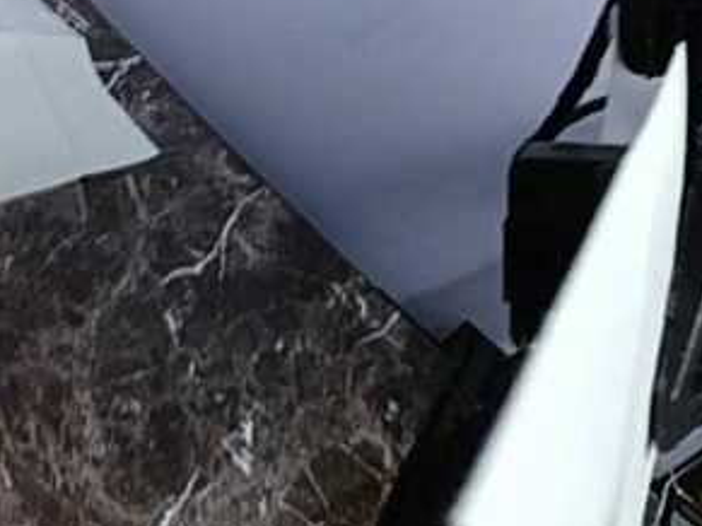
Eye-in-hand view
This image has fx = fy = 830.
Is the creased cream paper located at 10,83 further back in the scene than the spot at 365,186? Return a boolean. false
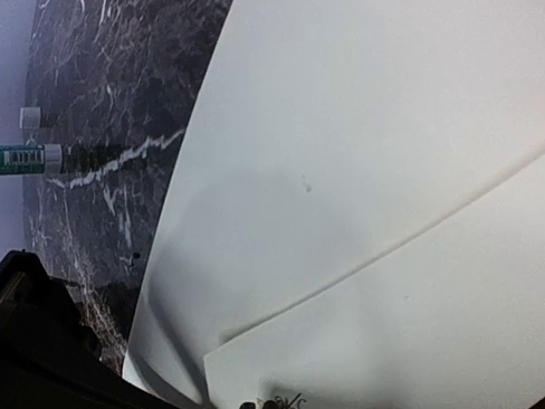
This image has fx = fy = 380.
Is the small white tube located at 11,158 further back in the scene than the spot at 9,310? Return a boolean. true
